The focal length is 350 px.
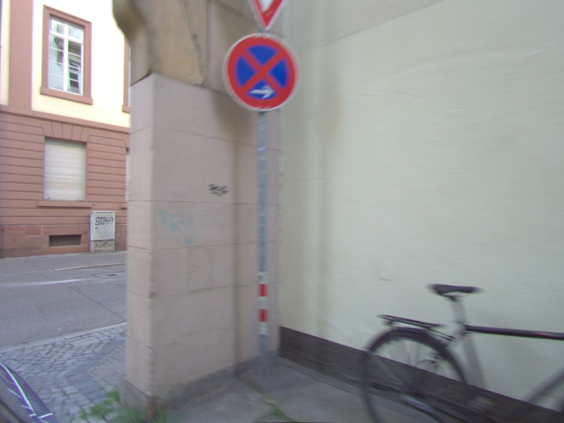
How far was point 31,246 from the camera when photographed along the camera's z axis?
39.9ft

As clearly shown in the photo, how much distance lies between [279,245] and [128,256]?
37.6ft

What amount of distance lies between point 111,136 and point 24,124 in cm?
272

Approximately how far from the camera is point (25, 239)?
12.0m

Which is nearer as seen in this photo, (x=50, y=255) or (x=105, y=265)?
(x=105, y=265)

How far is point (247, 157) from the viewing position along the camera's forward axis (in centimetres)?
318

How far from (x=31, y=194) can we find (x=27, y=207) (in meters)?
0.44

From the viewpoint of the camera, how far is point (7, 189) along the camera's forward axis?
11.7 meters

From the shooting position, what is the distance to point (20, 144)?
12.0 meters

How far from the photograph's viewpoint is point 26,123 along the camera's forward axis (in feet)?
39.5

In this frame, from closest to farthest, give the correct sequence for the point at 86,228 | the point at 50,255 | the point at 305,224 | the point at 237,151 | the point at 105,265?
the point at 237,151, the point at 305,224, the point at 105,265, the point at 50,255, the point at 86,228

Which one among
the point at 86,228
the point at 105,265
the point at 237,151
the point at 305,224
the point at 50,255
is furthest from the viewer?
the point at 86,228

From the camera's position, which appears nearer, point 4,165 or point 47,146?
point 4,165

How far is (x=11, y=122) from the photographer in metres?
11.8

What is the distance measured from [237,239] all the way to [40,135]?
490 inches

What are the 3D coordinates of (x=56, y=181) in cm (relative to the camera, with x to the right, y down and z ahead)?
(-805, -106, 1289)

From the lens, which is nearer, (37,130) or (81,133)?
(37,130)

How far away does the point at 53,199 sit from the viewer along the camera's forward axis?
12818mm

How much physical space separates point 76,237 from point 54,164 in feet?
8.68

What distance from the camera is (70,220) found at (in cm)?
1300

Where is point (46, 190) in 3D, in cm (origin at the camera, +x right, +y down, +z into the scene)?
(-825, -71, 1265)

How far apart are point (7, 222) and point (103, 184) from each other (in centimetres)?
316

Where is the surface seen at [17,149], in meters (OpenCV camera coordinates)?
(-8.67, -1.98, 11.88)
